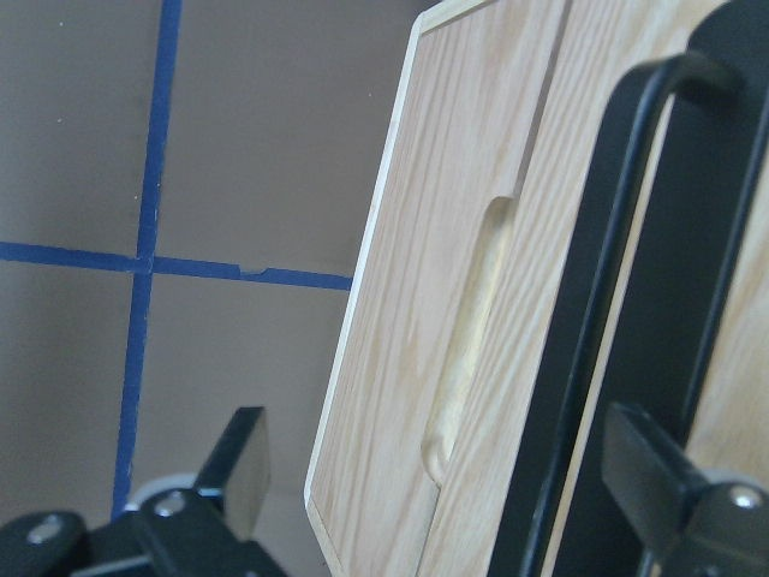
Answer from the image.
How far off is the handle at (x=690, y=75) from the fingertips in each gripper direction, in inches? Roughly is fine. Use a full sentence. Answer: The three-part move needed to put the fingertips on the handle at (x=690, y=75) is 2 inches right, 4 inches up and 0 inches back.
